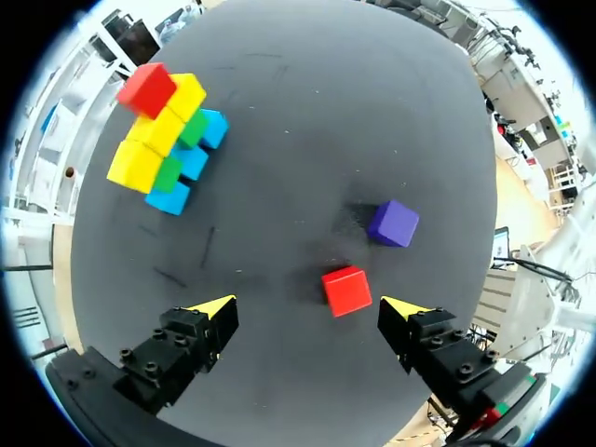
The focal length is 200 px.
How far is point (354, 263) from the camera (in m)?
0.170
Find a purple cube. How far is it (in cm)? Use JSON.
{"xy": [392, 227], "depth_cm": 14.2}
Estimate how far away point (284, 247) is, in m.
0.170
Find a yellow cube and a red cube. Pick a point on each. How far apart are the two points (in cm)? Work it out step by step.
Yellow cube: at (189, 95), depth ≈ 10.2 cm
Red cube: at (346, 284), depth ≈ 14.0 cm
Gap in the image plane ≈ 18.4 cm
Depth gap = 14.0 - 10.2 = 3.8 cm
Total distance = sqrt(gap in the image plane^2 + depth gap^2) = sqrt(18.4^2 + 3.8^2) = 18.8 cm
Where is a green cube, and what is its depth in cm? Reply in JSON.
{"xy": [196, 128], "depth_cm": 13.1}
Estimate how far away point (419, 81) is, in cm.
19.2
